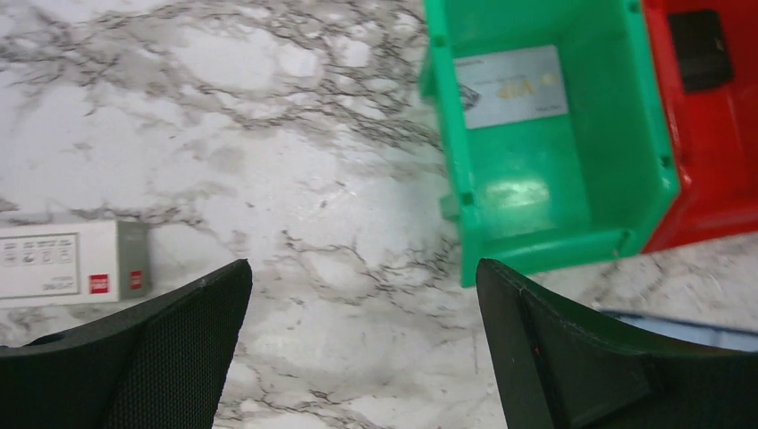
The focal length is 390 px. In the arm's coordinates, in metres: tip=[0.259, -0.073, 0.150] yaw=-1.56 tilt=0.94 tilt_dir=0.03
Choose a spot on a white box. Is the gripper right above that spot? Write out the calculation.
White box: pixel (70, 263)
Where the gripper would land: (373, 257)
Gap right in the image ≈ -0.201 m
Gap up in the image ≈ -0.004 m
Image right, in the arm's axes = (cos(yaw), sin(yaw)) = (cos(-1.56), sin(-1.56)) = (0.011, -1.000)
Image up, in the arm's axes = (-sin(yaw), cos(yaw)) = (1.000, 0.011)
Move = gap right × image right + gap up × image up = -0.201 × (0.011, -1.000) + (-0.004) × (1.000, 0.011) = (-0.006, 0.201) m
Target = tip + move = (0.259, -0.073) + (-0.006, 0.201) = (0.253, 0.128) m
Length of the move = √((-0.006)² + 0.201²) = 0.201 m
Lined up (within 0.02 m)? 0.201 ≥ 0.02, so no
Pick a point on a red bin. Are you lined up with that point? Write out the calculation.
Red bin: pixel (711, 113)
Where the gripper would land: (373, 257)
Gap right in the image ≈ 0.254 m
Gap up in the image ≈ 0.107 m
Image right, in the arm's axes = (cos(yaw), sin(yaw)) = (cos(-1.56), sin(-1.56)) = (0.011, -1.000)
Image up, in the arm's axes = (-sin(yaw), cos(yaw)) = (1.000, 0.011)
Move = gap right × image right + gap up × image up = 0.254 × (0.011, -1.000) + 0.107 × (1.000, 0.011) = (0.110, -0.253) m
Target = tip + move = (0.259, -0.073) + (0.110, -0.253) = (0.369, -0.326) m
Length of the move = √(0.110² + (-0.253)²) = 0.276 m
Lined up (within 0.02 m)? 0.276 ≥ 0.02, so no
